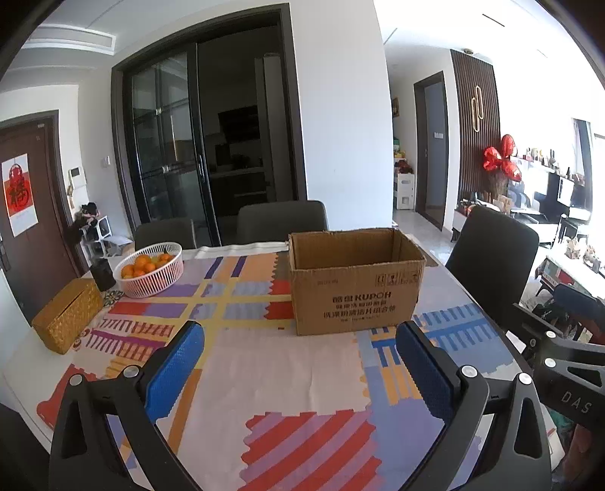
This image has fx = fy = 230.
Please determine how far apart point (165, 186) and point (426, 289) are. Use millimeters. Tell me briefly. Taking depth into account, point (165, 186) and point (426, 289) are 1918 mm apart.
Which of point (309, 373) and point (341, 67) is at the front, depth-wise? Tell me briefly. Checking point (309, 373) against point (341, 67), the one with less depth is point (309, 373).
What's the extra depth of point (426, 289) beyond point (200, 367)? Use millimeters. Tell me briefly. Seen from the camera, point (426, 289) lies further off than point (200, 367) by about 147 mm.
